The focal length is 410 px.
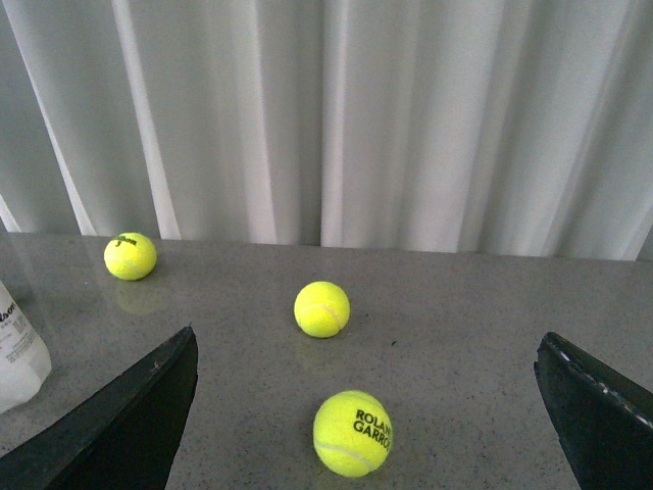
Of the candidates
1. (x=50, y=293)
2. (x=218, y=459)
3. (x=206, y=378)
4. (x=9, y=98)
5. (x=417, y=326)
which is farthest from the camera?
(x=9, y=98)

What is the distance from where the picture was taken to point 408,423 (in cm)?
39.8

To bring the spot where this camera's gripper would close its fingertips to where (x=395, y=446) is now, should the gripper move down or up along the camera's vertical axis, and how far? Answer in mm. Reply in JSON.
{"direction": "down", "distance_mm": 160}

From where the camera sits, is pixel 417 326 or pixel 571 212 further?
pixel 571 212

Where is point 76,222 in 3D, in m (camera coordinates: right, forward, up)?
(-0.451, 0.725, 0.050)

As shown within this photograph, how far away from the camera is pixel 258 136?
599 millimetres

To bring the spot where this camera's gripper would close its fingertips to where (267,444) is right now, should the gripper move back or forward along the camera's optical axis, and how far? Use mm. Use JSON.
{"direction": "forward", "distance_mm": 273}

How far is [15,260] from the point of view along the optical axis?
0.64 meters

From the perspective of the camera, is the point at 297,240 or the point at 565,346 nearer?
the point at 565,346

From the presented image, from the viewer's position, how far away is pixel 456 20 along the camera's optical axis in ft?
1.70

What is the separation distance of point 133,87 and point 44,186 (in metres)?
0.27

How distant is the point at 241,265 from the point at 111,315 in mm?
194

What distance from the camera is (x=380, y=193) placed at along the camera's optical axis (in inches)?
26.08

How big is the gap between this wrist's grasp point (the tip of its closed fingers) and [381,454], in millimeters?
273

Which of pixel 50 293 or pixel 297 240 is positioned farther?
pixel 297 240

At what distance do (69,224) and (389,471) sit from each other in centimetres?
68.4

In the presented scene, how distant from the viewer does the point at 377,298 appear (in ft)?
1.88

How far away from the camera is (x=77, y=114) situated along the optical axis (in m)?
0.60

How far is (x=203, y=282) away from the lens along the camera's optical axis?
59.8cm

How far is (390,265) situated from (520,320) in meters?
0.20

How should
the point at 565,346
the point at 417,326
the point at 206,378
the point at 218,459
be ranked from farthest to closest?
the point at 417,326
the point at 206,378
the point at 218,459
the point at 565,346

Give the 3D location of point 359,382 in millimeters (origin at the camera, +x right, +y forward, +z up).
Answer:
(35, 441, -144)

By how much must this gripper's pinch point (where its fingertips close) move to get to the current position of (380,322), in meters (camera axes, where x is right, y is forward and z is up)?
(0.061, 0.427, -0.071)

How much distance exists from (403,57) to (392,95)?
0.169 feet

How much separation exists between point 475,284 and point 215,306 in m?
0.38

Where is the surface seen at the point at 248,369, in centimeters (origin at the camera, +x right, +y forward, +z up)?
(-8.8, 45.3, -13.3)

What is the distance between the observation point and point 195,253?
66.6 cm
